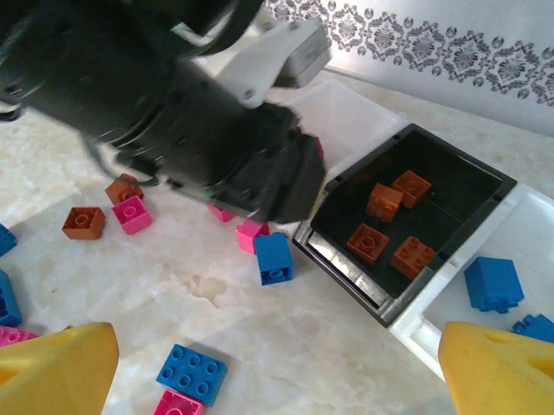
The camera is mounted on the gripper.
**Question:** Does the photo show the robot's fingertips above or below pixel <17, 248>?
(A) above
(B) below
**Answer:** (B)

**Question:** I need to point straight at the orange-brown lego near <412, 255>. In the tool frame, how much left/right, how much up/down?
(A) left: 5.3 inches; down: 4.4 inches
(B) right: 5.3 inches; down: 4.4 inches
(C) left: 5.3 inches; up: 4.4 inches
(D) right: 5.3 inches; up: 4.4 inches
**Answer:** (B)

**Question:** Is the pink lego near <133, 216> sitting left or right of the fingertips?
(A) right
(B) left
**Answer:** (B)

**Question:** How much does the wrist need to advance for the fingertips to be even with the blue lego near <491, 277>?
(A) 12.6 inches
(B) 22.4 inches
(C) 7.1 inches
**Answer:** (C)

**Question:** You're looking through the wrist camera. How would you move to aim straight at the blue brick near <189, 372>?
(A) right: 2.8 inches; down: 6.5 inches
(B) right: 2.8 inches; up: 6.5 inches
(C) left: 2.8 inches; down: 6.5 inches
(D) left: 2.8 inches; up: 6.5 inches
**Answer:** (C)

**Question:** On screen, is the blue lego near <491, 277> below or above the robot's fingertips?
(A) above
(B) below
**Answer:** (A)

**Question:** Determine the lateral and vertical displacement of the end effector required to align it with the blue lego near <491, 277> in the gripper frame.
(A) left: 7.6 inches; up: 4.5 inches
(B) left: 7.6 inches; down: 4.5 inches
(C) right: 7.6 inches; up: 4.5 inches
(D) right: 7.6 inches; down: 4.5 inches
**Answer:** (D)

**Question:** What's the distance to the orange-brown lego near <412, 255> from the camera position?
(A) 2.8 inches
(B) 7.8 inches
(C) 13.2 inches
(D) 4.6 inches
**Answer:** (C)

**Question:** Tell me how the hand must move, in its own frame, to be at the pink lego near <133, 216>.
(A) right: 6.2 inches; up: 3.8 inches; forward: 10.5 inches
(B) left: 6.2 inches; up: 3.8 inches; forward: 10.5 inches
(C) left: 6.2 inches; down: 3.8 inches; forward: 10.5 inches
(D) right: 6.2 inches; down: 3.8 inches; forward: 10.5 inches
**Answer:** (C)

